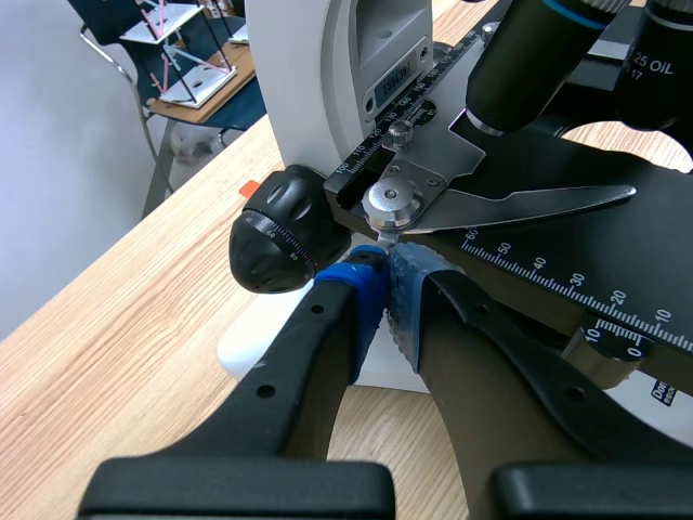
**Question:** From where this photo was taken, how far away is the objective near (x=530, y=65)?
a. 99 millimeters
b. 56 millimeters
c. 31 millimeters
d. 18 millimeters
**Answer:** a

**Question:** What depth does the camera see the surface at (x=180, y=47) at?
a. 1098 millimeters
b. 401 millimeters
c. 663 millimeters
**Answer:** a

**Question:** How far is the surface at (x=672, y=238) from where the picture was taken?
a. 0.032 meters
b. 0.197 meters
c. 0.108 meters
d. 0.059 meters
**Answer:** c

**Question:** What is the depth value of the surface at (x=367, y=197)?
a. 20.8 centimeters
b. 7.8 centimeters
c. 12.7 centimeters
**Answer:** c

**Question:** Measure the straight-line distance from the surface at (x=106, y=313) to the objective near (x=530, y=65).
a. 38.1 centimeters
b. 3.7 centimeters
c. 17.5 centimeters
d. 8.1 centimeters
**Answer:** a

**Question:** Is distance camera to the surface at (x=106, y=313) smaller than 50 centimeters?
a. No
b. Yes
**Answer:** b

